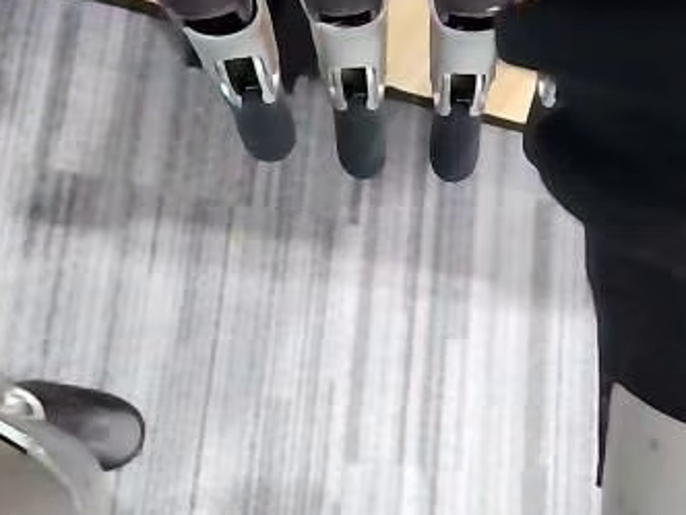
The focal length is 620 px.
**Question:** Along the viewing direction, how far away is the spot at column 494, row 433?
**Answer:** 622 mm.

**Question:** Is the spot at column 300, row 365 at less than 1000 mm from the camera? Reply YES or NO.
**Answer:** YES.

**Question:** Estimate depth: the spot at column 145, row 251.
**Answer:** The spot at column 145, row 251 sits about 603 mm away.

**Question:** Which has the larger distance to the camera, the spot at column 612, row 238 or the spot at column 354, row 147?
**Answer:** It would be the spot at column 354, row 147.

